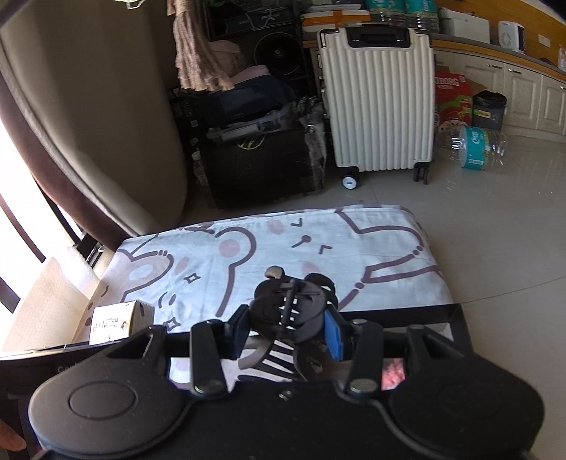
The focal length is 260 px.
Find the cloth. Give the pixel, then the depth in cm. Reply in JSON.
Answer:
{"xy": [371, 247], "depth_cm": 44.3}

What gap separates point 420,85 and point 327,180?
477 mm

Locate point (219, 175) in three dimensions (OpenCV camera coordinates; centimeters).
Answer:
(-22.6, -22.8, 81.8)

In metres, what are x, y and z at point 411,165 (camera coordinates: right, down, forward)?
(0.422, -0.277, 0.809)

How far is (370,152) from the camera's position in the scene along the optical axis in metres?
0.799

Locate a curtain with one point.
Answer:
[71, 124]

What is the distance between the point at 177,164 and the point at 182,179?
0.062 m

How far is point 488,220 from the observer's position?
25.58 inches

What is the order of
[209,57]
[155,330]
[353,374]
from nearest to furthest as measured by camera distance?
[353,374] < [155,330] < [209,57]

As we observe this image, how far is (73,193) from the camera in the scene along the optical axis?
441 mm

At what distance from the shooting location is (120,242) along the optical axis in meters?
0.627

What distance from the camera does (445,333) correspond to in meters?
0.293

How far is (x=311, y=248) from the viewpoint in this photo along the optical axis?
0.470 metres

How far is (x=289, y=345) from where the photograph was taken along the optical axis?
0.127m

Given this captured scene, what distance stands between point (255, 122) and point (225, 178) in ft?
0.675

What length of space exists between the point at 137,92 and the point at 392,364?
36.59 inches

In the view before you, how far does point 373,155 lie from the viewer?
0.808 m

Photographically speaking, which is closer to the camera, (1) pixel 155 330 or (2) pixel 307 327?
(1) pixel 155 330

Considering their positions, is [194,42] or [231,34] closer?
[194,42]

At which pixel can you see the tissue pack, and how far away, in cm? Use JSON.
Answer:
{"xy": [113, 322], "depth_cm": 18.6}
